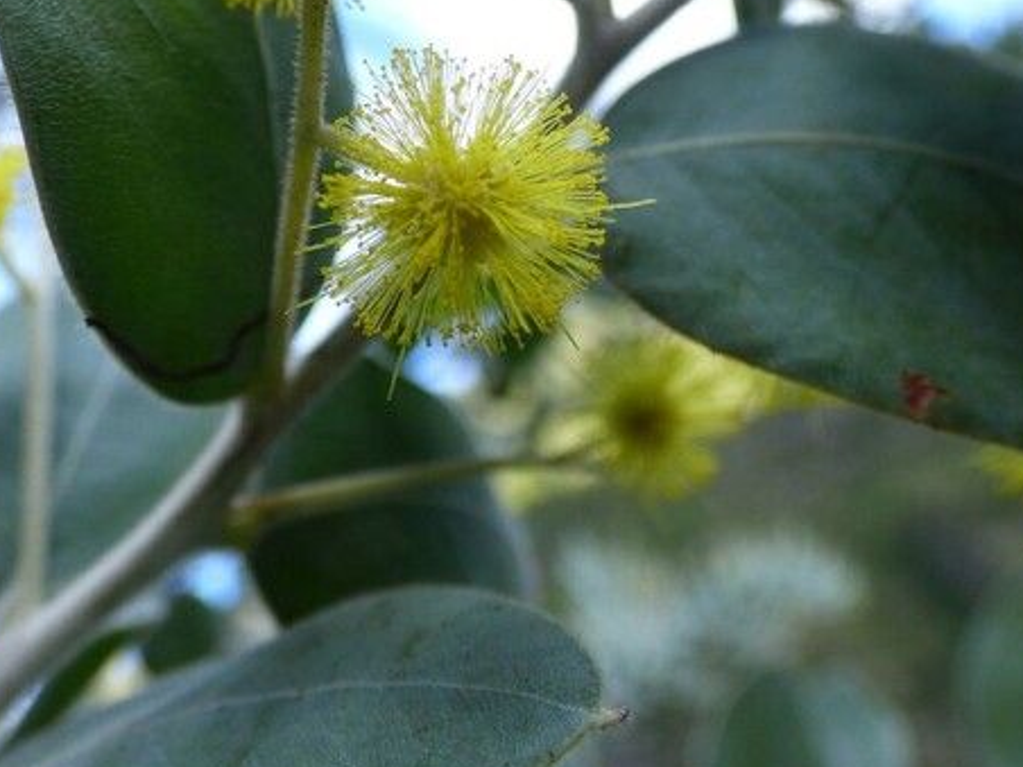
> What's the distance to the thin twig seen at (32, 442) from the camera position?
11.9cm
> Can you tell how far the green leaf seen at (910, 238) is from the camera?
10.5cm
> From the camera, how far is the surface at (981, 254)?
10.5cm
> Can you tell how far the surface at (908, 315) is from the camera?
10.2cm
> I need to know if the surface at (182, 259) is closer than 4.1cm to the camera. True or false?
False
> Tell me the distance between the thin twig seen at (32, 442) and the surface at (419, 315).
3.2cm
